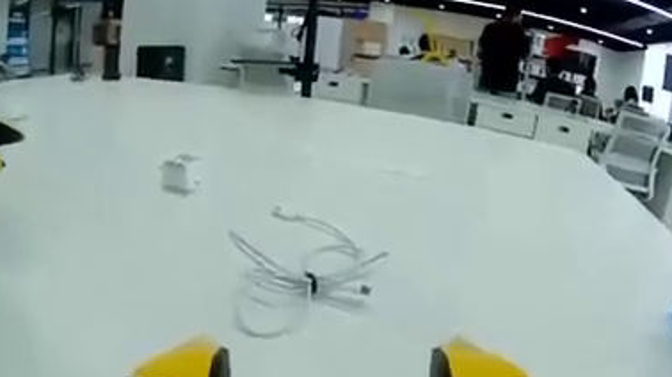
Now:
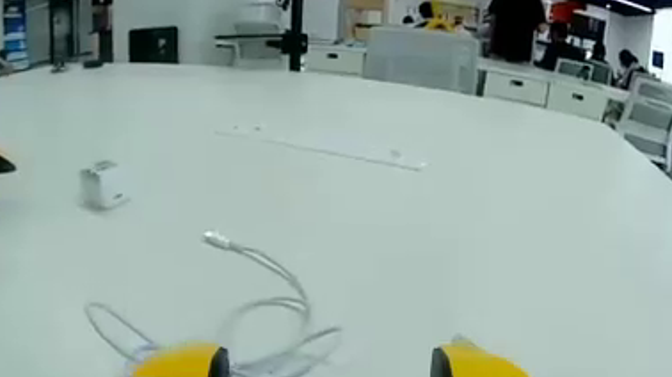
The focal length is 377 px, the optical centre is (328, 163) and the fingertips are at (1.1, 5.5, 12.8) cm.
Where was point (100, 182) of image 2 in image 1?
[181, 170]
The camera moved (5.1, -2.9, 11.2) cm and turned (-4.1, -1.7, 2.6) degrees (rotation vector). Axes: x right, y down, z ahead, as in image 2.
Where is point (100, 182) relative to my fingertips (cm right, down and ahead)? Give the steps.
Match in image 1: (181, 170)
Lens distortion: too large to triangulate
Estimated depth: about 28.0 cm
Right of the camera: about -19.5 cm
Down from the camera: about 1.6 cm
Offset = (right, down, depth) - fingertips = (-19.5, 1.6, 28.0) - (1.1, 5.5, 12.8) = (-20.6, -3.9, 15.2) cm
Would the fingertips close on that exact spot? no
